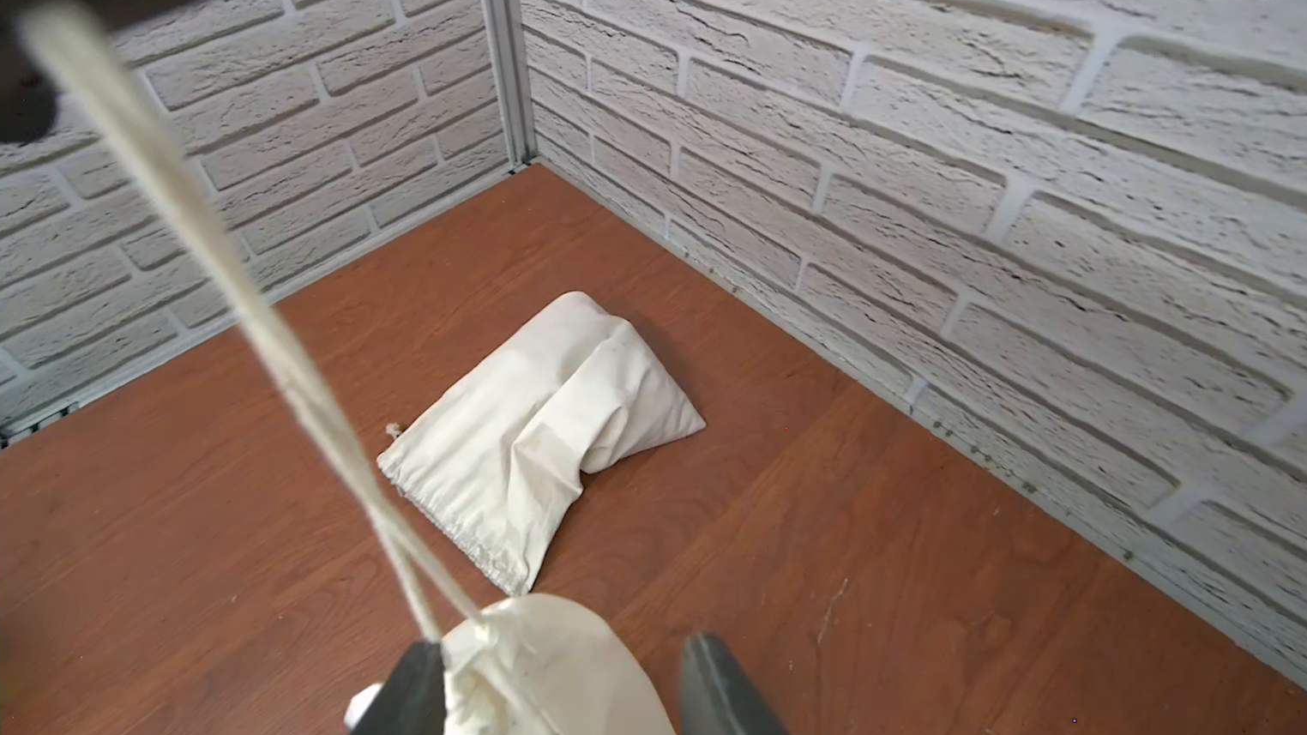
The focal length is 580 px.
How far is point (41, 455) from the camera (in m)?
0.58
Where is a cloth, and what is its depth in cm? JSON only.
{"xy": [571, 398], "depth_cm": 46.9}
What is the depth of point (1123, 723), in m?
0.37
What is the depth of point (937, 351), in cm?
50.1
